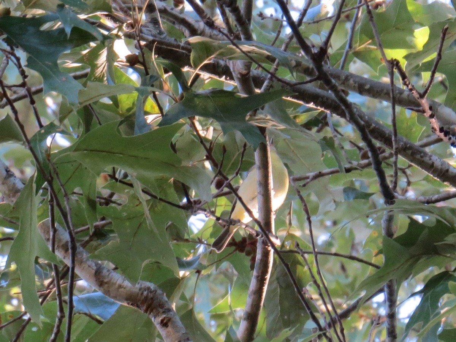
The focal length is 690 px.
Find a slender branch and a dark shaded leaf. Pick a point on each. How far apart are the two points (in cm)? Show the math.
Slender branch: at (334, 255), depth: about 67.8 cm
Dark shaded leaf: at (223, 110), depth: about 54.4 cm
Offset across the image: about 17.0 cm
Depth offset = 67.8 - 54.4 = 13.4 cm
Straight-line distance = sqrt(offset across the image^2 + depth offset^2) = sqrt(17.0^2 + 13.4^2) = 21.6 cm
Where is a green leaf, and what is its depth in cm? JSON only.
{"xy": [29, 246], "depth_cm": 57.1}
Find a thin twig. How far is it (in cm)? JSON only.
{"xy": [436, 61], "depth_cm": 55.3}
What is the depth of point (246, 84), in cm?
59.7
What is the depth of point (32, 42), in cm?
52.8
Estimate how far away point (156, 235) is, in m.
0.61
